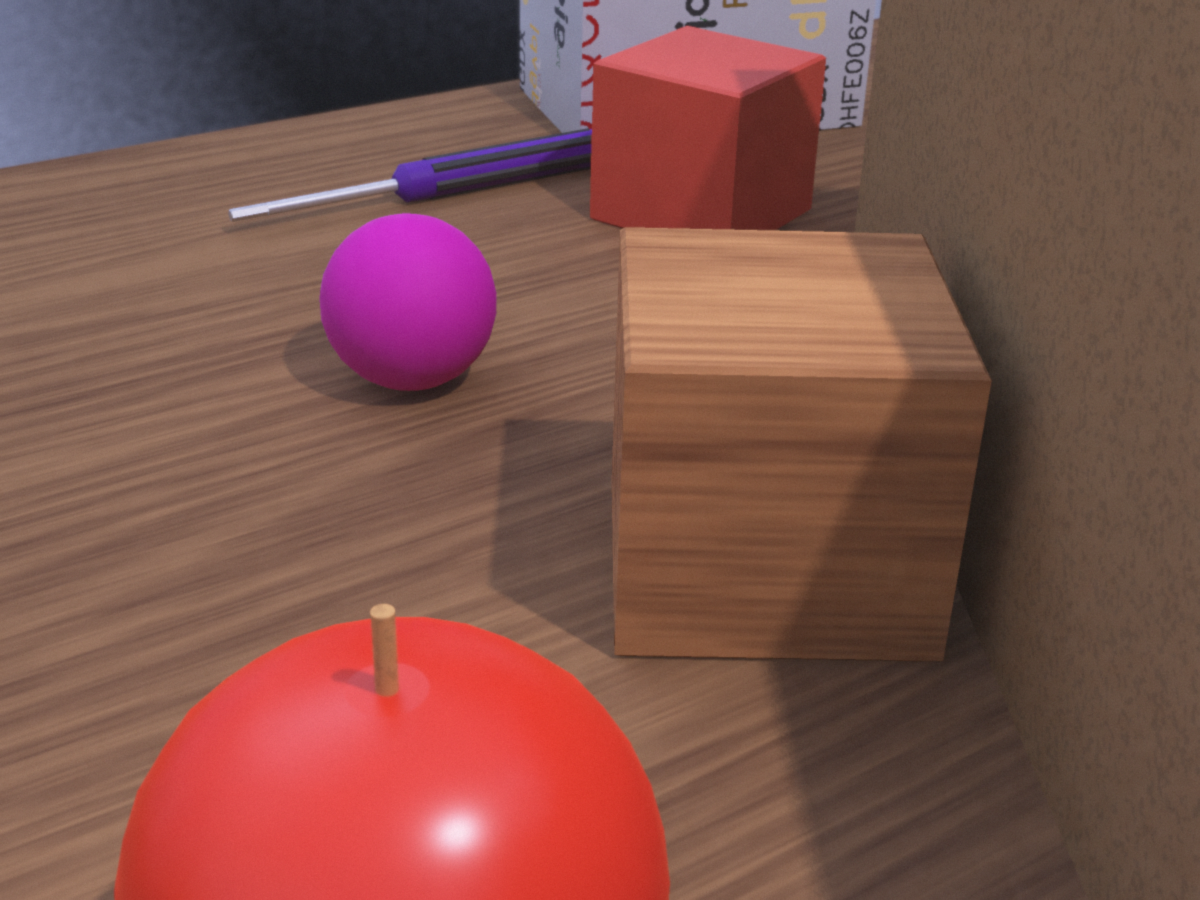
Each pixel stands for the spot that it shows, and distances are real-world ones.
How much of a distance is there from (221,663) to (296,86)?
237.4 centimetres

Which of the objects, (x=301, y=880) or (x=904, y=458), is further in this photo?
(x=904, y=458)

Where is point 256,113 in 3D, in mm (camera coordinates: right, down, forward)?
(-527, -517, 2390)

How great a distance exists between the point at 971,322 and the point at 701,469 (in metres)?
0.063

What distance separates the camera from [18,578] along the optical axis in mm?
277

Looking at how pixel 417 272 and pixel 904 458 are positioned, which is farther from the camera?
pixel 417 272

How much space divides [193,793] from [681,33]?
31.4 centimetres

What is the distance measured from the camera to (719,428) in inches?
9.38

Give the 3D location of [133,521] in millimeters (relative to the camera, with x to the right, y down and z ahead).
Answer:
(-88, 13, 293)

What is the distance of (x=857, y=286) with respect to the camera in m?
0.260

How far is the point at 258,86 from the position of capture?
250.4 centimetres

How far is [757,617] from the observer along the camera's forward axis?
257mm

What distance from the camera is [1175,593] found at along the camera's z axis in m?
0.188

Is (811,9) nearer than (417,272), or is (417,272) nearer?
(417,272)

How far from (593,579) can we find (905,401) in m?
0.072

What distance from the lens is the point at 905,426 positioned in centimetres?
23.8

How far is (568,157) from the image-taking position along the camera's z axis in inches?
17.71
